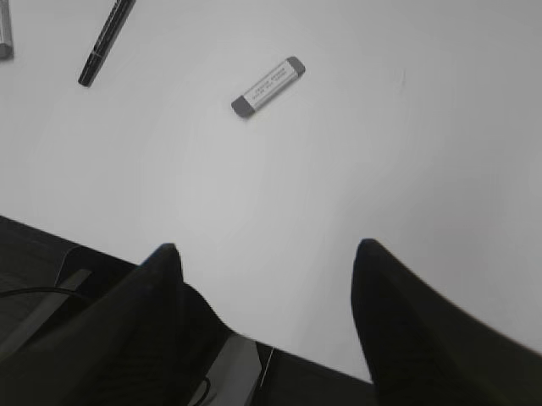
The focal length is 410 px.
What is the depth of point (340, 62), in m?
0.329
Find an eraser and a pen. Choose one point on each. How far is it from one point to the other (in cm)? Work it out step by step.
Eraser: pixel (289, 71), depth ≈ 32.2 cm
Pen: pixel (113, 29), depth ≈ 33.8 cm
Difference across the image ≈ 14.6 cm
Depth difference = 33.8 - 32.2 = 1.6 cm
Distance = √(difference across the image² + depth difference²) = √(14.6² + 1.6²) = 14.7 cm
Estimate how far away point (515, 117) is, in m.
0.318
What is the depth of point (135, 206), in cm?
34.1
